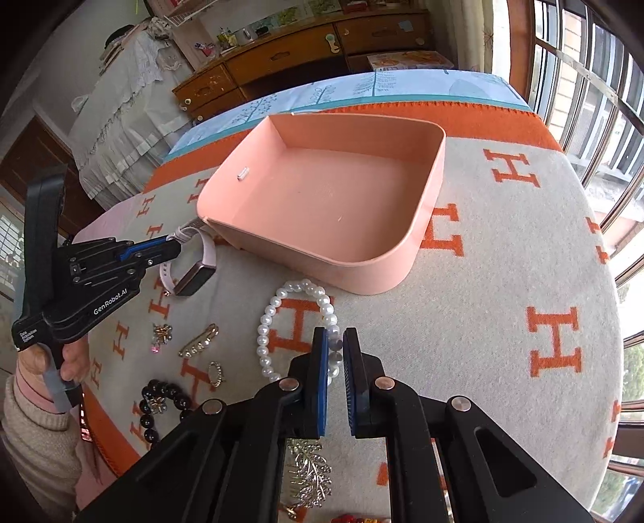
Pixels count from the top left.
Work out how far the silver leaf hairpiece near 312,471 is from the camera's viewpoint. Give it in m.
About 0.117 m from the camera.
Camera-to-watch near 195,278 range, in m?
About 0.194 m.
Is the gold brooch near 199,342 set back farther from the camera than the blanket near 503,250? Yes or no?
yes
